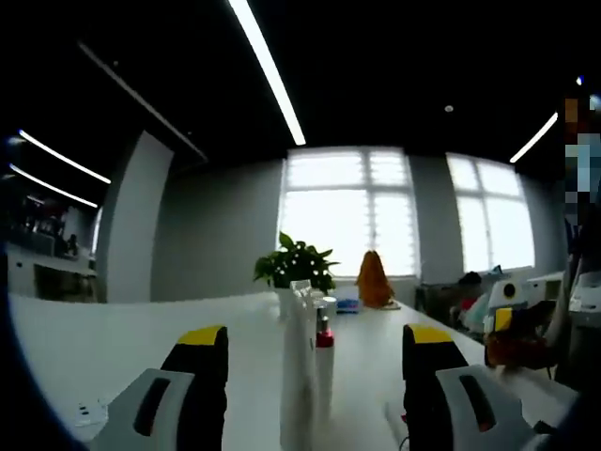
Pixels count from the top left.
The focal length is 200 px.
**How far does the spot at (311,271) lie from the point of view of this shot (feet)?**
around 2.8 ft

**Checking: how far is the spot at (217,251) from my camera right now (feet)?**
around 8.6 ft

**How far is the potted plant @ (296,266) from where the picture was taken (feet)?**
around 2.8 ft

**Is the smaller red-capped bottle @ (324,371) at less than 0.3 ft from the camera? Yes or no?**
no

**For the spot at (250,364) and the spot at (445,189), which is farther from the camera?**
the spot at (445,189)

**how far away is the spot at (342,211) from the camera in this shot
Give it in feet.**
around 8.0 ft

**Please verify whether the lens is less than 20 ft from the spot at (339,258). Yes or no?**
yes

